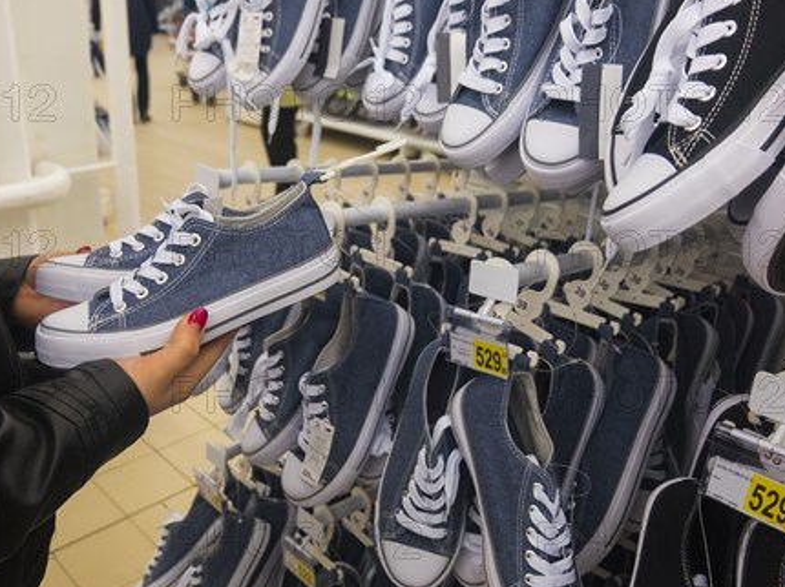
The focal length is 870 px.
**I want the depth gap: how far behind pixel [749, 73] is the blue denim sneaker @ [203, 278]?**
about 184 millimetres

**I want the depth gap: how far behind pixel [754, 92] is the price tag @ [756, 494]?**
about 80 millimetres

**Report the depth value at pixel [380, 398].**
about 811 millimetres

